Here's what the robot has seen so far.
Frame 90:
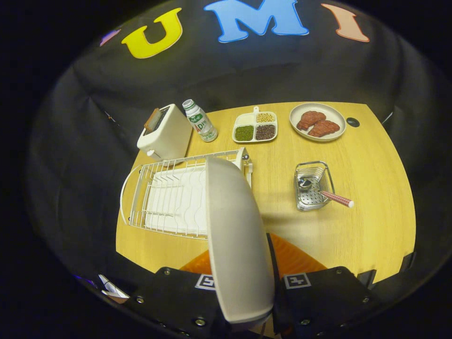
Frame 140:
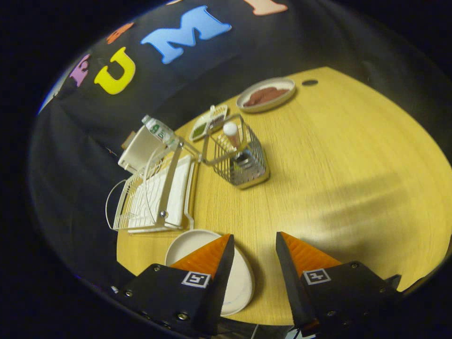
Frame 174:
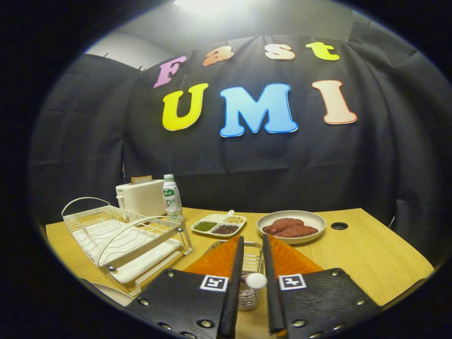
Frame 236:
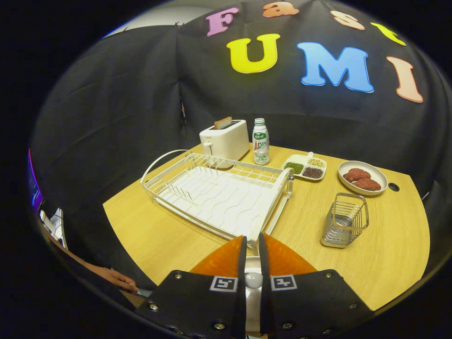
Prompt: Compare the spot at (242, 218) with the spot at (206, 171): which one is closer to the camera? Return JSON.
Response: {"result": "spot at (242, 218)"}

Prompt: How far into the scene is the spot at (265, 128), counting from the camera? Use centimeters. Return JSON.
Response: {"result_cm": 52.0}

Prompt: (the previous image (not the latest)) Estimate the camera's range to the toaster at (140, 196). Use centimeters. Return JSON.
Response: {"result_cm": 48.7}

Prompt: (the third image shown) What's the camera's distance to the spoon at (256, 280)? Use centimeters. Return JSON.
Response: {"result_cm": 7.1}

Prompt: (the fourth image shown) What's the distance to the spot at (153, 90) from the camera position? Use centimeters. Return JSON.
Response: {"result_cm": 78.8}

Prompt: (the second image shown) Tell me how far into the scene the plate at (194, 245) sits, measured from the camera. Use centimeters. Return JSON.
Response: {"result_cm": 25.4}

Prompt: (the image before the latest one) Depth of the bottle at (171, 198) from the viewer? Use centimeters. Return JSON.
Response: {"result_cm": 49.9}

